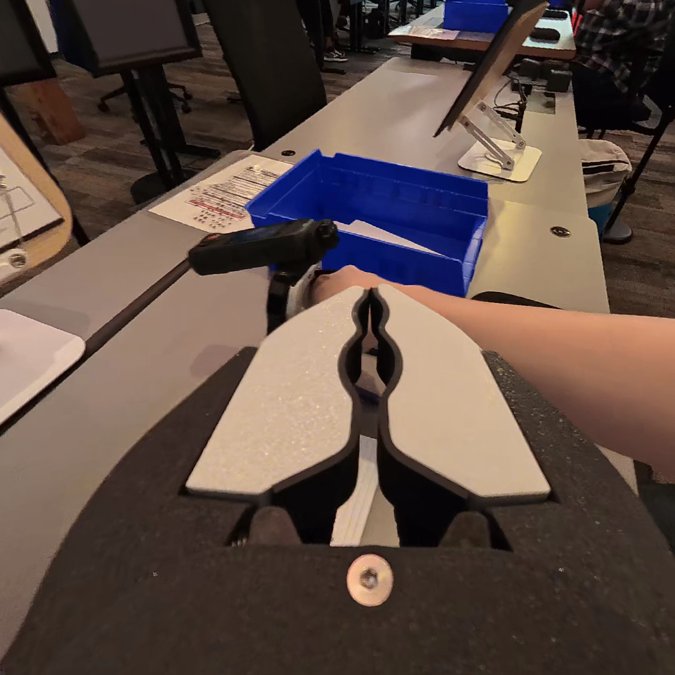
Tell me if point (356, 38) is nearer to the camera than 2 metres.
No

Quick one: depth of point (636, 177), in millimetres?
Approx. 1577 millimetres

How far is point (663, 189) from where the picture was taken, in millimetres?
Approx. 2094 millimetres

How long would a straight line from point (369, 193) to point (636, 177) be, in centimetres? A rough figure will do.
Approx. 173 centimetres

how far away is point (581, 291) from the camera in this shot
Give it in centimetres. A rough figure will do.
Approx. 51 centimetres

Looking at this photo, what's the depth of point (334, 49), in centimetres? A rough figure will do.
Approx. 425 centimetres

